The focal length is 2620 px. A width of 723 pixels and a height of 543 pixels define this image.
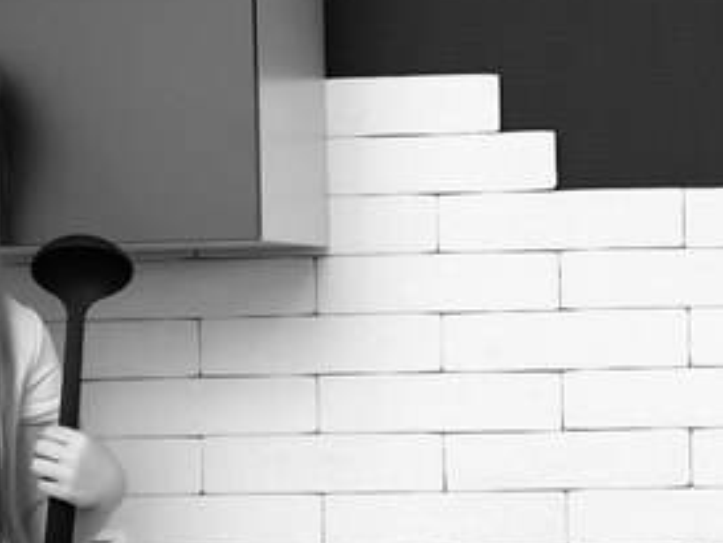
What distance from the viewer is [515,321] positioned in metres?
3.25

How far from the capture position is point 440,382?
3.26 meters

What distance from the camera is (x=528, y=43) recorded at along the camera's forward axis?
10.7 ft

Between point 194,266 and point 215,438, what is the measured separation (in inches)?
8.6

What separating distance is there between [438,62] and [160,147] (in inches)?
19.9

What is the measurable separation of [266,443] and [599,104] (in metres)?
0.59

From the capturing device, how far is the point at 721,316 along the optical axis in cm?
320

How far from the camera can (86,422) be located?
10.9ft

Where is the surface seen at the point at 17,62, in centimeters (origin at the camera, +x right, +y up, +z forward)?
(-38, 23, 291)

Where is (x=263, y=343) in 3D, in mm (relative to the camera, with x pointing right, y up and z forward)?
(-123, -90, 3297)

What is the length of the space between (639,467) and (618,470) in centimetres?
3

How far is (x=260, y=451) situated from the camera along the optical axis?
10.8 ft

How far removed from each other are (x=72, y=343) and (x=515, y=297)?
2.05 feet

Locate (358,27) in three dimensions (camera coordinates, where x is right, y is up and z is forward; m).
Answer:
(0.00, 0.30, 3.28)

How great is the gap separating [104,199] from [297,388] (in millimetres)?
493

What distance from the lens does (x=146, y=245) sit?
9.55 ft

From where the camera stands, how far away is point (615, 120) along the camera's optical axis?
3231mm

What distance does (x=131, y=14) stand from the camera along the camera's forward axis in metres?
2.90
